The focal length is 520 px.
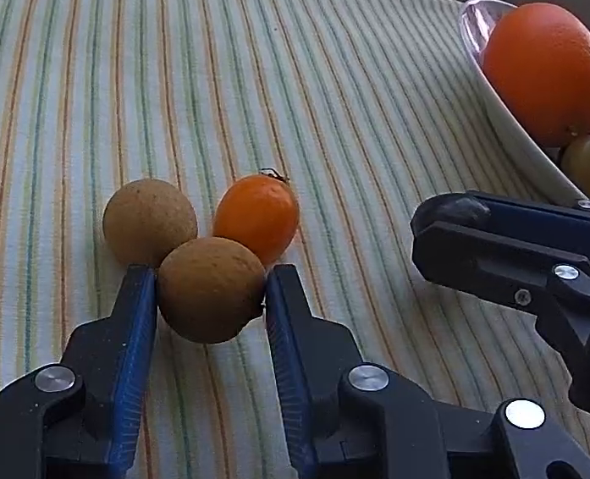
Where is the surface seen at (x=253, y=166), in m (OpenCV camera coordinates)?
(-0.014, -0.025, 0.177)

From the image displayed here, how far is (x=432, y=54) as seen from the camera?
273 millimetres

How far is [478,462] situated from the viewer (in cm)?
7.6

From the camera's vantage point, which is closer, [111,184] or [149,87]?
[111,184]

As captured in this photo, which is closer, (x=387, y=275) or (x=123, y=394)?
(x=123, y=394)

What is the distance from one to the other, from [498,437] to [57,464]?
68 millimetres

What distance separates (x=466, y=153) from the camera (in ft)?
0.759

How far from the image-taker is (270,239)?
0.148 meters

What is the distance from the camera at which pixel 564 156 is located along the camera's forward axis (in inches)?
8.59

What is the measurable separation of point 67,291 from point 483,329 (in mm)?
138

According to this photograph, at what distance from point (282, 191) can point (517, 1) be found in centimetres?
61.6

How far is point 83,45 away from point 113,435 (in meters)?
0.154

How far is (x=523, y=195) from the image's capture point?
233mm

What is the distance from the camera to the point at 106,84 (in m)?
0.170

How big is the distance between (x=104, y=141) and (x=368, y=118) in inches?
4.40

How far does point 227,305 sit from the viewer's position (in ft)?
0.392

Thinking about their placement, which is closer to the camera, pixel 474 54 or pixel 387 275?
pixel 387 275

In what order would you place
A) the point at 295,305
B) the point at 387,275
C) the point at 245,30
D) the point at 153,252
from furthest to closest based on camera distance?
the point at 245,30 → the point at 387,275 → the point at 153,252 → the point at 295,305

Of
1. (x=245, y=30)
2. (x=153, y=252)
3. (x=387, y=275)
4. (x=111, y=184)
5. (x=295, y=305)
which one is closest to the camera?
(x=295, y=305)

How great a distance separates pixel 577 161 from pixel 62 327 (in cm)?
21.2

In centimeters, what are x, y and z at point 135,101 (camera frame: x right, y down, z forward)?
(-5.6, -4.8, 17.1)

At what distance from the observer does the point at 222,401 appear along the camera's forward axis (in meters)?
0.129

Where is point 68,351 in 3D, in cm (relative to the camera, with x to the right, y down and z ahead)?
(-4.1, 2.2, 8.9)
